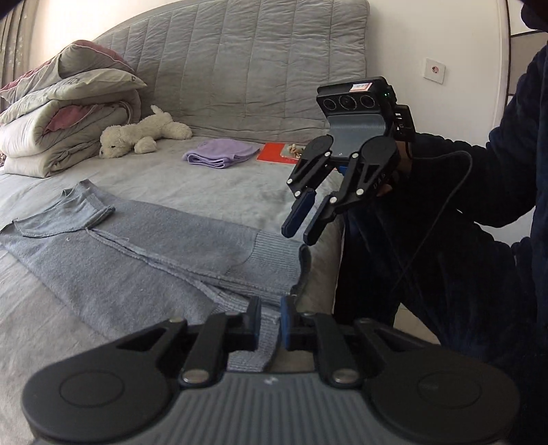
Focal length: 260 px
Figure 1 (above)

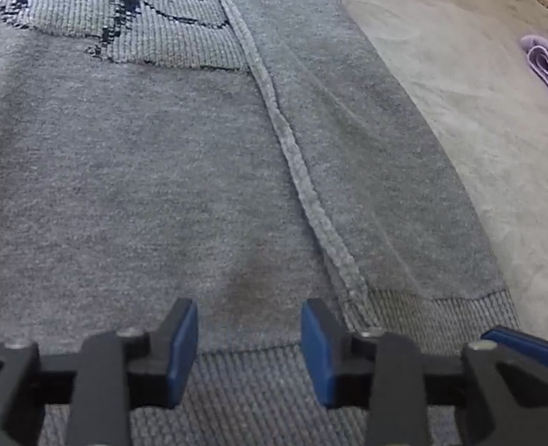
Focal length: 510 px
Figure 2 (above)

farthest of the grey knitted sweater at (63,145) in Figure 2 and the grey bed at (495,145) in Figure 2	The grey bed
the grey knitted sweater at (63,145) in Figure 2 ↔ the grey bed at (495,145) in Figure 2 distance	30.0 centimeters
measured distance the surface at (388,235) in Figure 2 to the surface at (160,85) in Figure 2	13.7 centimeters
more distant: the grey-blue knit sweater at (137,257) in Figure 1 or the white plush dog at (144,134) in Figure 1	The white plush dog
